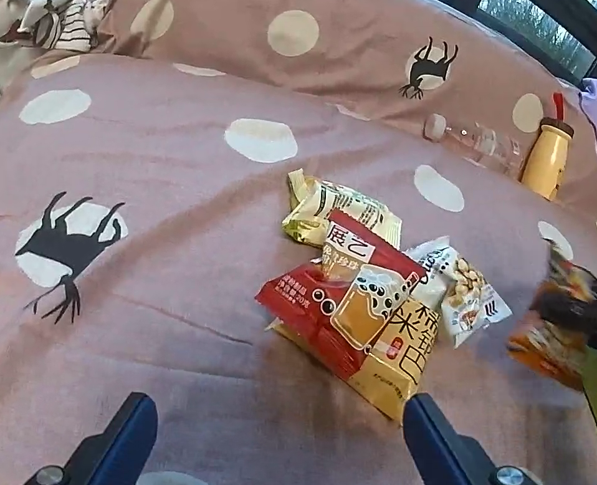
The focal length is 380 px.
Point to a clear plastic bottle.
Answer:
(477,141)

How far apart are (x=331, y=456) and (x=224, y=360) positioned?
0.235 feet

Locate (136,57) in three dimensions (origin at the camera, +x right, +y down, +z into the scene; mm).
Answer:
(-200, -243, 417)

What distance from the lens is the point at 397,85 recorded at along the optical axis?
509 mm

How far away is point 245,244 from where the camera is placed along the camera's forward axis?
24.1 cm

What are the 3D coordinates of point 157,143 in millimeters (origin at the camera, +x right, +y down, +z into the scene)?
(-112, -83, 289)

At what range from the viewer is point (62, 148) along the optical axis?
0.827 feet

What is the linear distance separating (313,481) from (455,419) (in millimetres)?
100

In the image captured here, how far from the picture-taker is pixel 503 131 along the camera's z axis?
0.538 metres

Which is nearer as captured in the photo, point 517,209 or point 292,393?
point 292,393

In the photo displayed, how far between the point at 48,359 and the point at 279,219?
0.573ft

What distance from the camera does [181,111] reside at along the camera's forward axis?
33.7cm

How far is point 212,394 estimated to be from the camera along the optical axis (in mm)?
166

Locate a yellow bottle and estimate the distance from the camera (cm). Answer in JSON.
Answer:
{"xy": [549, 163], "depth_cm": 52.4}

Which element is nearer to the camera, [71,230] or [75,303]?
[75,303]

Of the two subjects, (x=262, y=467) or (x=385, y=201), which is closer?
(x=262, y=467)

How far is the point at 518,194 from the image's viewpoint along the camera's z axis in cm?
48.6

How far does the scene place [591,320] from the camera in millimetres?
163

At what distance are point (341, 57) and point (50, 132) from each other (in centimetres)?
38.1
